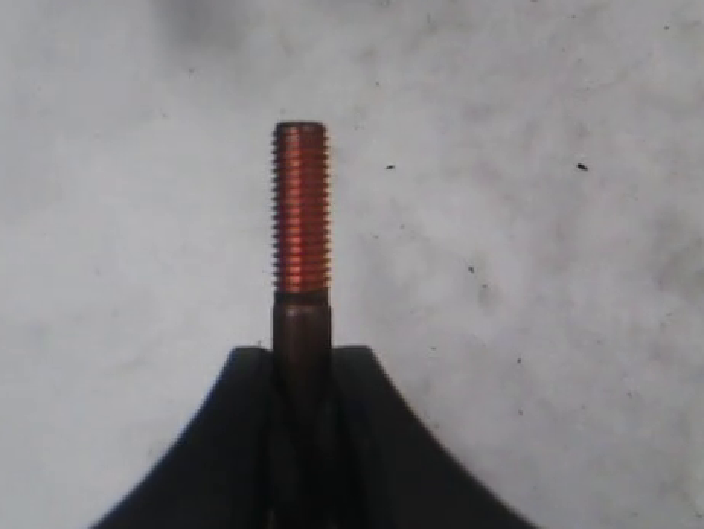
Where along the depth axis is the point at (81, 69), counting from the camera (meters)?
I'd say 0.208 meters.
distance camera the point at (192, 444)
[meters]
I'd say 0.087 meters.
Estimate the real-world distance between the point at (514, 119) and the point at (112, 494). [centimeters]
14.2 centimeters
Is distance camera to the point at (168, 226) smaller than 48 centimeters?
yep
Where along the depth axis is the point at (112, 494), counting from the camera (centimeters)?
It's 19.2 centimeters away.
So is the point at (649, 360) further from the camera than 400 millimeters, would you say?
nope
